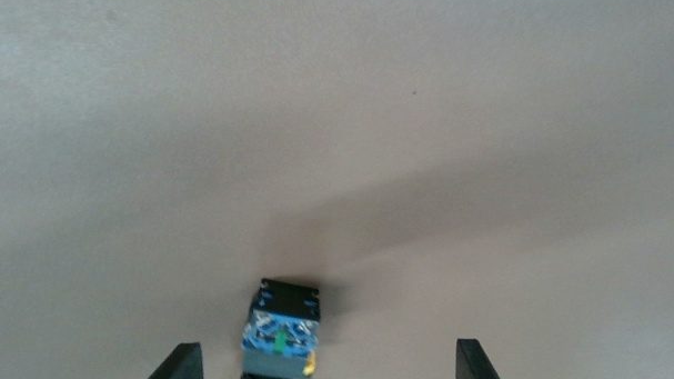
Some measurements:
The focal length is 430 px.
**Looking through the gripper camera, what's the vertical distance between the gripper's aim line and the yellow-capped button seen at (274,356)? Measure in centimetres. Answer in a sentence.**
I'd say 2.7 centimetres down.

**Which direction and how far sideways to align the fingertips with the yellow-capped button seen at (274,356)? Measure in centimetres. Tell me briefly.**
Roughly 3.2 centimetres to the left.

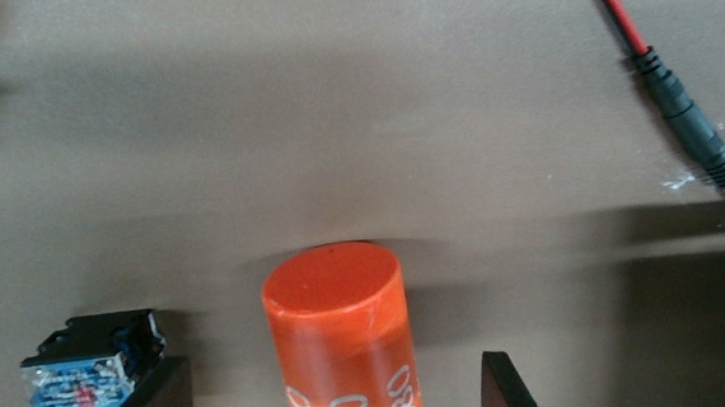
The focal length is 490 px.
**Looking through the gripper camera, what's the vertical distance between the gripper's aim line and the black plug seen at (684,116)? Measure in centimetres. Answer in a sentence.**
I'd say 8.3 centimetres up.

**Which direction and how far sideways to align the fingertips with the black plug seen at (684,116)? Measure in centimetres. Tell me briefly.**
Roughly 11.6 centimetres to the right.

